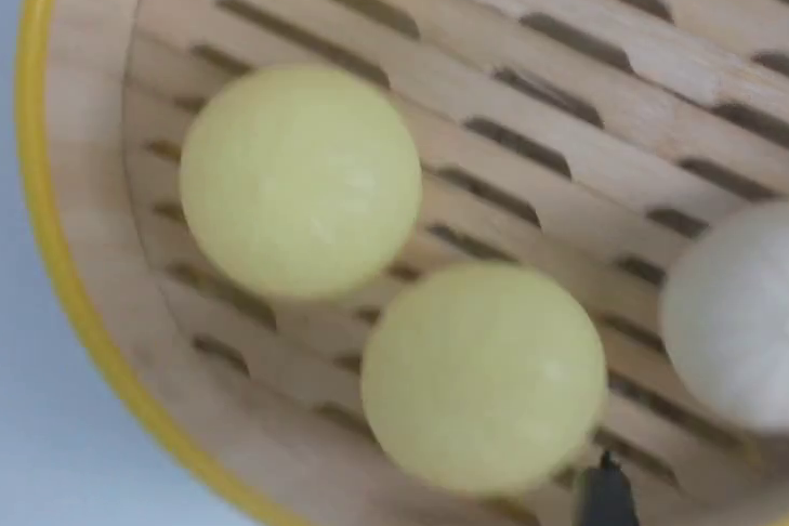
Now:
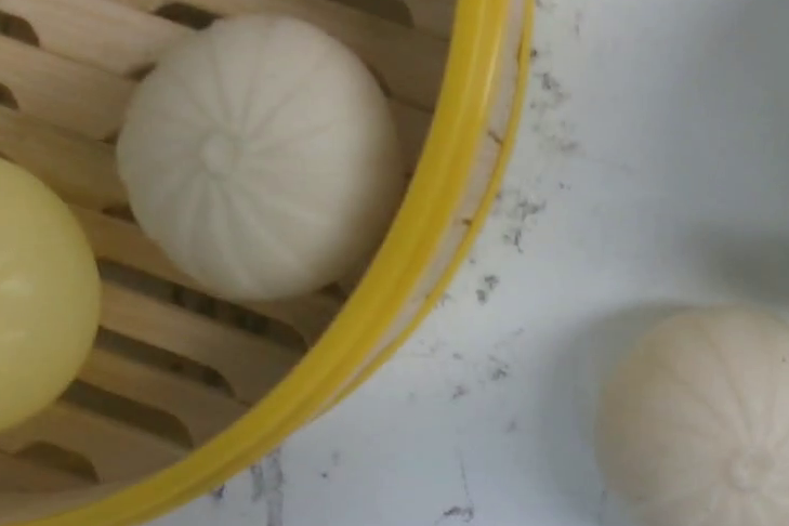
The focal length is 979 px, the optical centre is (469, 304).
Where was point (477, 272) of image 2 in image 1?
out of view
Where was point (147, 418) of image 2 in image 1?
hidden
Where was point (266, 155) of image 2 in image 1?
out of view
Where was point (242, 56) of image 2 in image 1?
out of view
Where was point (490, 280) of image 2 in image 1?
out of view
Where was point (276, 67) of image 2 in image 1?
out of view
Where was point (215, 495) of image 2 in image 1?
out of view
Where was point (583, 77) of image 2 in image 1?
out of view
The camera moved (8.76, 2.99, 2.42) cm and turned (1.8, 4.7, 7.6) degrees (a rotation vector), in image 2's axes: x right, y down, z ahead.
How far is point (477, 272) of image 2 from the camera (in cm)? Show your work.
Match in image 1: out of view, so can't triangulate
Depth by eye ≈ 22.4 cm
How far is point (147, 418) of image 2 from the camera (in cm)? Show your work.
Match in image 1: hidden, so can't triangulate
Depth by eye ≈ 21.1 cm
